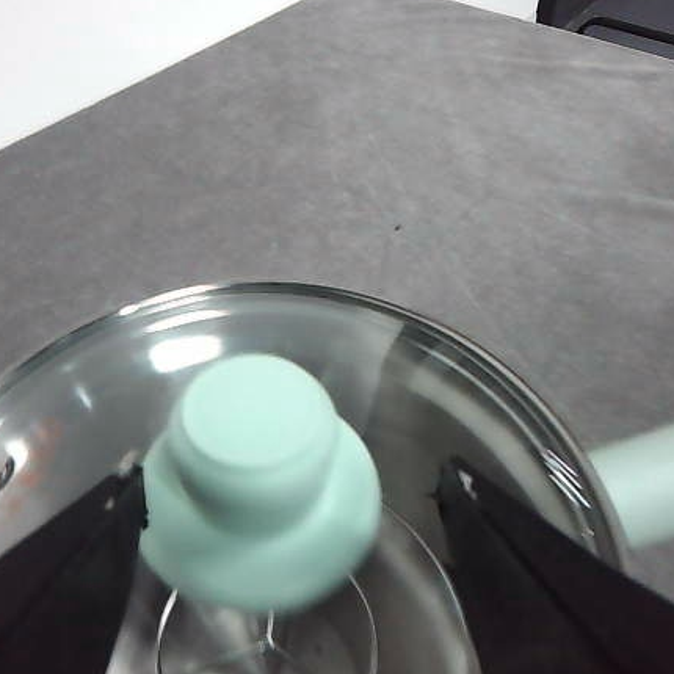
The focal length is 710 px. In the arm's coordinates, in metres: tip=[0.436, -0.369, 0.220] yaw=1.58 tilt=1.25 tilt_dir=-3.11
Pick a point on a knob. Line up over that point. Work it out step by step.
Knob: at (256, 477)
Going straight down, the gripper lands at: (300, 510)
Offset right in the image ≈ -0.008 m
Offset up in the image ≈ 0.003 m
Image right, in the arm's axes = (cos(yaw), sin(yaw)) = (cos(1.58), sin(1.58)) = (-0.009, 1.000)
Image up, in the arm's axes = (-sin(yaw), cos(yaw)) = (-1.000, -0.009)
Move = offset right · image right + offset up · image up = -0.008 · (-0.009, 1.000) + 0.003 · (-1.000, -0.009) = (-0.003, -0.008) m
Target = tip + move = (0.436, -0.369) + (-0.003, -0.008) = (0.433, -0.377) m
Length of the move = √((-0.003)² + (-0.008)²) = 0.009 m
Lined up before the move (within 0.02 m)? 0.009 < 0.02, so yes
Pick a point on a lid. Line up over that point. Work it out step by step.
Lid: at (93, 406)
Going straight down, the gripper lands at: (300, 510)
Offset right in the image ≈ -0.059 m
Offset up in the image ≈ 0.061 m
Image right, in the arm's axes = (cos(yaw), sin(yaw)) = (cos(1.58), sin(1.58)) = (-0.009, 1.000)
Image up, in the arm's axes = (-sin(yaw), cos(yaw)) = (-1.000, -0.009)
Move = offset right · image right + offset up · image up = -0.059 · (-0.009, 1.000) + 0.061 · (-1.000, -0.009) = (-0.060, -0.060) m
Target = tip + move = (0.436, -0.369) + (-0.060, -0.060) = (0.376, -0.429) m
Length of the move = √((-0.060)² + (-0.060)²) = 0.085 m
Lined up before the move (within 0.02 m)? 0.085 ≥ 0.02, so no
